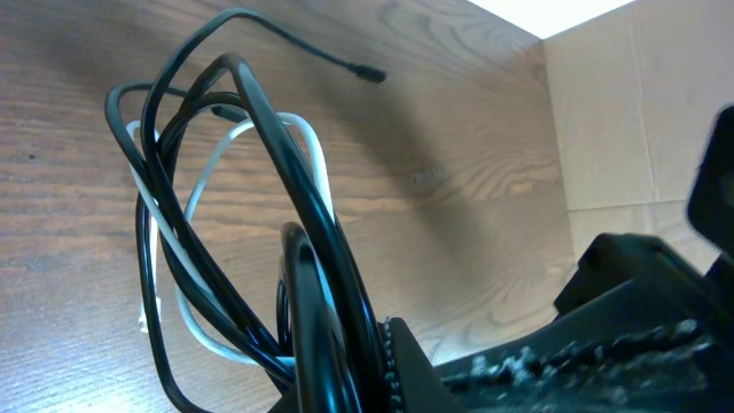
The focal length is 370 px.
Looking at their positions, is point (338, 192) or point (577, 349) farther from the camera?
point (338, 192)

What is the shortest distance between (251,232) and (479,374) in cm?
27.7

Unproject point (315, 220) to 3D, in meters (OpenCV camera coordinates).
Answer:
(-0.011, 0.003, 0.077)

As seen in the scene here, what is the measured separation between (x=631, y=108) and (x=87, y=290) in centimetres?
94.0

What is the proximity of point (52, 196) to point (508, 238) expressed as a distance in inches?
24.70

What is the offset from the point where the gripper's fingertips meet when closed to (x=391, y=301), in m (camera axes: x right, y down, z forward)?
(0.027, 0.080, 0.356)

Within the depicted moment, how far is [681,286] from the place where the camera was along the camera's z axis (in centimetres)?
12.0

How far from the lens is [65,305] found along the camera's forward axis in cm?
24.4

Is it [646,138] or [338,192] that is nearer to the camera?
[338,192]

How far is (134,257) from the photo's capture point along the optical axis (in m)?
0.27

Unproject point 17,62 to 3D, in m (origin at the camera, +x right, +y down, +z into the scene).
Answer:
(-0.229, -0.094, 0.241)

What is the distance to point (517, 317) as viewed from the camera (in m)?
0.66

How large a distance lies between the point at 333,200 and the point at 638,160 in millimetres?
710

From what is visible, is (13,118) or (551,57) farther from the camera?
(551,57)

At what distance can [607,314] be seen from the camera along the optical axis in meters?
0.11

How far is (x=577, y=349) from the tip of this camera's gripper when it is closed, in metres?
0.06

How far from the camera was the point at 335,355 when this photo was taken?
0.235 ft

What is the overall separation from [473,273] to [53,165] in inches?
20.25

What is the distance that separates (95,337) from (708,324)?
1.070 feet

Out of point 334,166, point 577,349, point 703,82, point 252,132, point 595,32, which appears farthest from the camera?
point 595,32

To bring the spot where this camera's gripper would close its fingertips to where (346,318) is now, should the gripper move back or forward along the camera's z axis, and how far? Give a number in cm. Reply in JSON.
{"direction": "back", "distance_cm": 2.4}

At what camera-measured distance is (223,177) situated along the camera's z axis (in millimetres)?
325

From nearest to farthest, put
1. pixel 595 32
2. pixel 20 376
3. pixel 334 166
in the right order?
pixel 20 376, pixel 334 166, pixel 595 32

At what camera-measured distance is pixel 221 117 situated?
0.33 metres

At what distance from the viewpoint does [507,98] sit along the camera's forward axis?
720 millimetres

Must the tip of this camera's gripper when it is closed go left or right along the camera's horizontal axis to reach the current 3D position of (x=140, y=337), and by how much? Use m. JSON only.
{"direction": "left", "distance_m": 0.167}

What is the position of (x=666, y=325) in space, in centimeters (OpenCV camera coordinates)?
(8.4, 3.3, 10.4)
